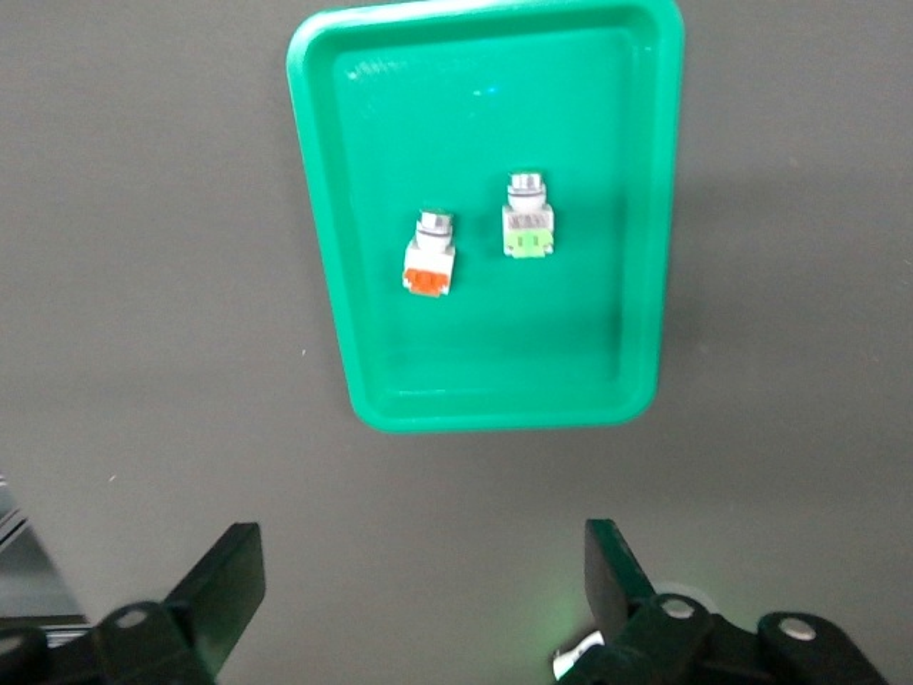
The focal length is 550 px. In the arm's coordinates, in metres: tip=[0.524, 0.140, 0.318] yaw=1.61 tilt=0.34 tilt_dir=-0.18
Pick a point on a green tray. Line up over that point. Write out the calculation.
Green tray: at (321, 214)
Spot straight below the gripper: (476, 265)
Gap right in the image ≈ -0.116 m
Gap up in the image ≈ 0.048 m
Image right, in the arm's axes = (cos(yaw), sin(yaw)) = (cos(1.61), sin(1.61)) = (-0.039, 0.999)
Image up, in the arm's axes = (-sin(yaw), cos(yaw)) = (-0.999, -0.039)
Move = gap right · image right + gap up · image up = -0.116 · (-0.039, 0.999) + 0.048 · (-0.999, -0.039) = (-0.043, -0.118) m
Goal = tip + move = (0.524, 0.140) + (-0.043, -0.118) = (0.481, 0.022) m
Distance to move = √((-0.043)² + (-0.118)²) = 0.126 m
Lined up before moving (within 0.02 m)? 0.126 ≥ 0.02, so no
